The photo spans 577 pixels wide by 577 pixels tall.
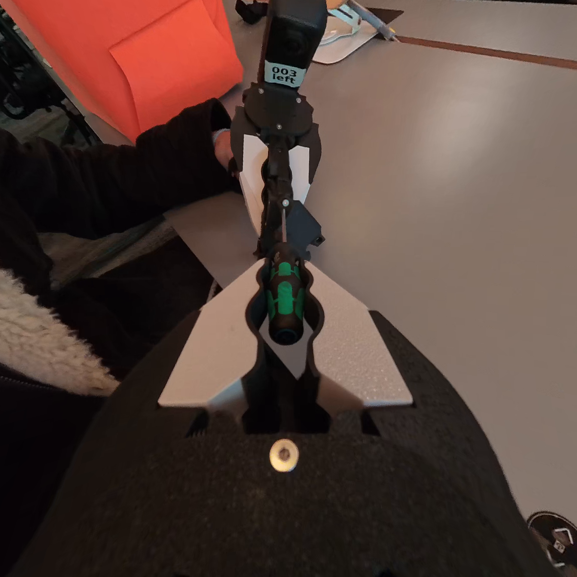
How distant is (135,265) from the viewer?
1.257 feet

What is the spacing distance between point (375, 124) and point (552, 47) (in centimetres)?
29.3

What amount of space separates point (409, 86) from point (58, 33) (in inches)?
21.43

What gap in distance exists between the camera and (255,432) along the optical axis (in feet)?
0.738

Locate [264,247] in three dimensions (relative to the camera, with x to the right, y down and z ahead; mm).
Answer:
(-24, -41, 241)

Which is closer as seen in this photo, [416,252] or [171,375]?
[171,375]

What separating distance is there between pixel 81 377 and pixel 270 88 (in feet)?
1.049

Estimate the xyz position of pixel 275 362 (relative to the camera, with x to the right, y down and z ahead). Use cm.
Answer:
(-1.4, 7.9, 25.9)

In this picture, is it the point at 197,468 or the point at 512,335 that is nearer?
the point at 197,468

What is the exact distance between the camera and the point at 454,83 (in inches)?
15.36

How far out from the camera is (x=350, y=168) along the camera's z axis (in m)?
0.359

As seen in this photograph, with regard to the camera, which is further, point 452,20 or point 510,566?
point 452,20

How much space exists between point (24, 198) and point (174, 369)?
39.9 centimetres

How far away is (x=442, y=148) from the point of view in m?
0.336

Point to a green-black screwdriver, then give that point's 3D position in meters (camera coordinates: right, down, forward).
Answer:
(285,301), at (-0.002, 0.006, 0.105)

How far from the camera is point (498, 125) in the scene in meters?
0.332

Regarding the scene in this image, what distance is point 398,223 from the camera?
0.980ft

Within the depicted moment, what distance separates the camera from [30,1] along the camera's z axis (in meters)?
0.322
